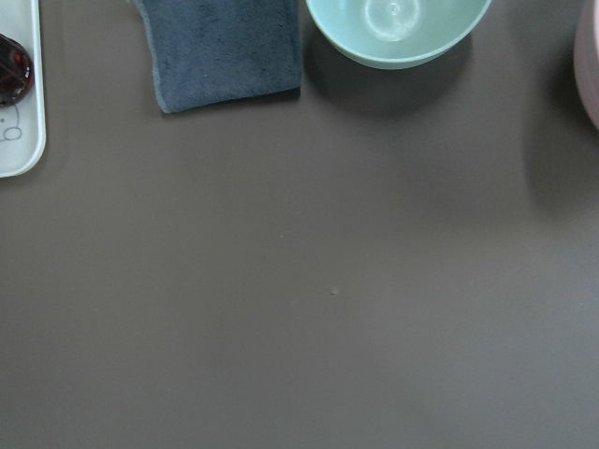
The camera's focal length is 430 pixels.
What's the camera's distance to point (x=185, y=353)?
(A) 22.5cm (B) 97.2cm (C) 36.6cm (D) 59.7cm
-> (C)
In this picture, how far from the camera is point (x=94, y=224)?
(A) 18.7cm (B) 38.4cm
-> (B)
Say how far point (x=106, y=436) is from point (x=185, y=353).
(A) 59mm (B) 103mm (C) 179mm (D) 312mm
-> (B)
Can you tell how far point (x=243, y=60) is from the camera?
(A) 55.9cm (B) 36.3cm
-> (B)
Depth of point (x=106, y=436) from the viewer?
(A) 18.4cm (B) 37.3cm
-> (B)
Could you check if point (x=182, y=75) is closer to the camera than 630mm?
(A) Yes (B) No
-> (A)
